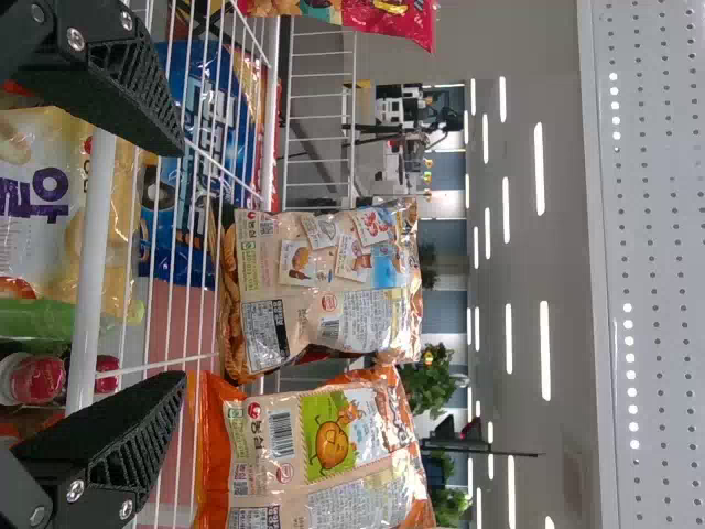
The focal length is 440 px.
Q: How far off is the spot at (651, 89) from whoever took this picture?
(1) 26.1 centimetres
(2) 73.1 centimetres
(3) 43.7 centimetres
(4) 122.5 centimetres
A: (3) 43.7 centimetres
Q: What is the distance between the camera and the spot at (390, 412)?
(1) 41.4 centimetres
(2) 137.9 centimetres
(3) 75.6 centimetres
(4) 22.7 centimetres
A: (1) 41.4 centimetres
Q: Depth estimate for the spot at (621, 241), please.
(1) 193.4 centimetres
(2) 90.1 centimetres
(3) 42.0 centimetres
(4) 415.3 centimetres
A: (3) 42.0 centimetres
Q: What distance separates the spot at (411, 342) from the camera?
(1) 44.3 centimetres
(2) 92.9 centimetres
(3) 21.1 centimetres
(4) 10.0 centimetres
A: (1) 44.3 centimetres
